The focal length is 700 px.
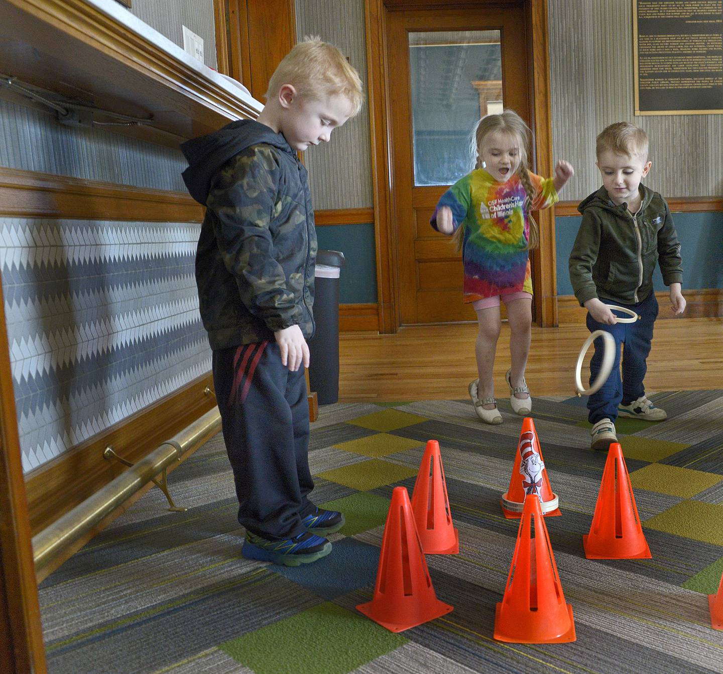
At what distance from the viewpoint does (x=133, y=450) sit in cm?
188

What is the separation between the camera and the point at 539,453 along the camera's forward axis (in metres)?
1.63

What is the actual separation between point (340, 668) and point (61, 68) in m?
1.19

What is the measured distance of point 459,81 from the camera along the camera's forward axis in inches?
194

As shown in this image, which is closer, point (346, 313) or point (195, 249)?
point (195, 249)

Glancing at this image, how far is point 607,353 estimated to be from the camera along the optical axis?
204 cm

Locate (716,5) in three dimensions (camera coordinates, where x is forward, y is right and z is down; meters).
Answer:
(4.68, 2.38, -2.21)

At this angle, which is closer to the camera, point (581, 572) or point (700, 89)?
point (581, 572)

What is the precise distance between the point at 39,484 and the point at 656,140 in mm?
4611

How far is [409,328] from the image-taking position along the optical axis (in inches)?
201

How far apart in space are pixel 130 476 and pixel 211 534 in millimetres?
248

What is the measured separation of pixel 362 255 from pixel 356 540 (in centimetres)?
360

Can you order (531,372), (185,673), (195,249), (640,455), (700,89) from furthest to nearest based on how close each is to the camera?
(700,89) > (531,372) > (195,249) > (640,455) > (185,673)

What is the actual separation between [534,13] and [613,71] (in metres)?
0.66

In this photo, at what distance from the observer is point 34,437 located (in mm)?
1449

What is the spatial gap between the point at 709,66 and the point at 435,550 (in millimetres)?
4590

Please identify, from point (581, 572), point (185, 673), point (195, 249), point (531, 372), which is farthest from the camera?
point (531, 372)

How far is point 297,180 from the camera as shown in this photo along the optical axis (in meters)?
1.45

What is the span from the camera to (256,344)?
139 cm

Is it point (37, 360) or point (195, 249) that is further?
point (195, 249)

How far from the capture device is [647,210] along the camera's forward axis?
223cm

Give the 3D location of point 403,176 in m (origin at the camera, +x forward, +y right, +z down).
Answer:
(5.05, 0.30, -1.16)

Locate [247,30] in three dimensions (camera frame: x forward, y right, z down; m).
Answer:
(4.40, -0.72, -1.92)
